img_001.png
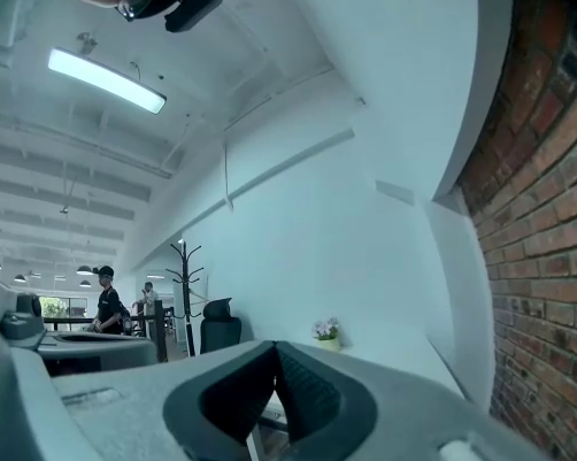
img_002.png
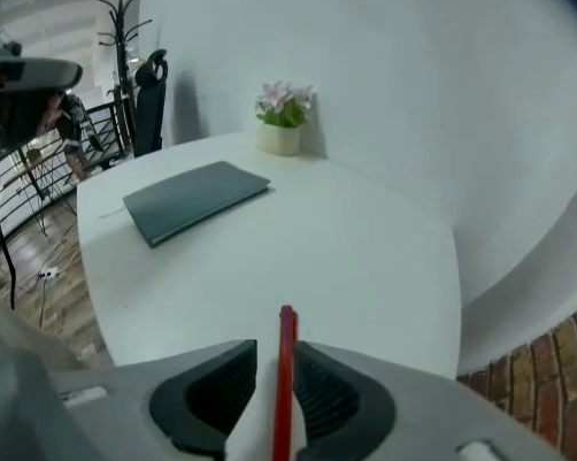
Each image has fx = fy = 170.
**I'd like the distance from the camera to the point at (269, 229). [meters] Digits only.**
0.24

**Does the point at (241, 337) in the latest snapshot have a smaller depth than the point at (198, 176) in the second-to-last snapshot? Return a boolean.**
True

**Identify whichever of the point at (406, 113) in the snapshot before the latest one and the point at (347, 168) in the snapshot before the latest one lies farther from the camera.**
point at (347, 168) in the snapshot before the latest one

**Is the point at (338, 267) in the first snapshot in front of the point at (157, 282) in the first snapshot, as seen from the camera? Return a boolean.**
True

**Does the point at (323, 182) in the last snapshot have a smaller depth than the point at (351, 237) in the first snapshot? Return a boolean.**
True

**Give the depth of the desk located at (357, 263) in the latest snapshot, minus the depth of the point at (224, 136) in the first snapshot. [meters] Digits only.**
-1.95

